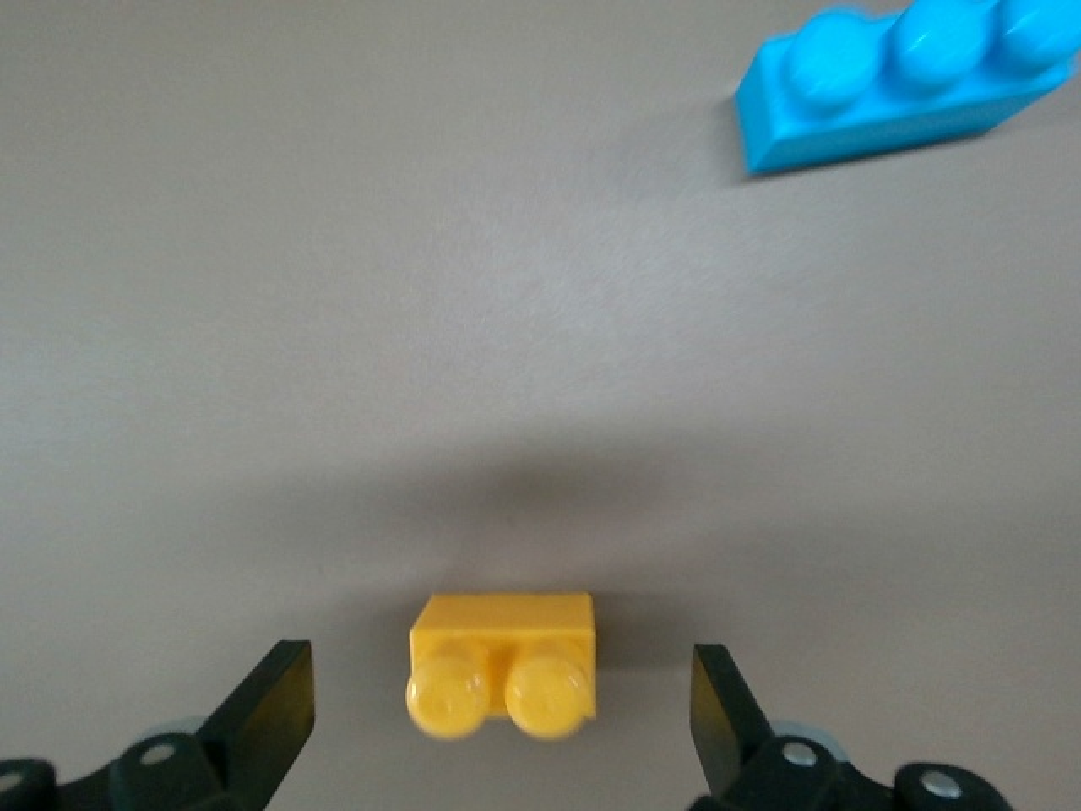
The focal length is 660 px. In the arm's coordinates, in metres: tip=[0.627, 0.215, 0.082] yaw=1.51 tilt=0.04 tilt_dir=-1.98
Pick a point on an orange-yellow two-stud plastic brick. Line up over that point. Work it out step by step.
Orange-yellow two-stud plastic brick: at (494, 654)
Spot straight below the gripper: (528, 557)
Offset right in the picture ~ -0.009 m
Offset up in the picture ~ -0.021 m
Picture right, in the arm's axes = (cos(yaw), sin(yaw)) = (cos(1.51), sin(1.51)) = (0.061, 0.998)
Picture up, in the arm's axes = (-sin(yaw), cos(yaw)) = (-0.998, 0.061)
Move = offset right * picture right + offset up * picture up = -0.009 * (0.061, 0.998) + (-0.021) * (-0.998, 0.061) = (0.020, -0.010) m
Target = tip + move = (0.627, 0.215) + (0.020, -0.010) = (0.647, 0.205) m
Length of the move = sqrt(0.020**2 + (-0.010)**2) = 0.022 m
Lined up to begin with (within 0.02 m)? 0.022 >= 0.02, so no
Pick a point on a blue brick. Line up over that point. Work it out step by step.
Blue brick: at (853, 85)
Spot straight below the gripper: (528, 557)
Offset right in the picture ~ 0.103 m
Offset up in the picture ~ 0.156 m
Picture right, in the arm's axes = (cos(yaw), sin(yaw)) = (cos(1.51), sin(1.51)) = (0.061, 0.998)
Picture up, in the arm's axes = (-sin(yaw), cos(yaw)) = (-0.998, 0.061)
Move = offset right * picture right + offset up * picture up = 0.103 * (0.061, 0.998) + 0.156 * (-0.998, 0.061) = (-0.149, 0.112) m
Target = tip + move = (0.627, 0.215) + (-0.149, 0.112) = (0.478, 0.327) m
Length of the move = sqrt((-0.149)**2 + 0.112**2) = 0.186 m
Lined up to begin with (within 0.02 m)? 0.186 >= 0.02, so no
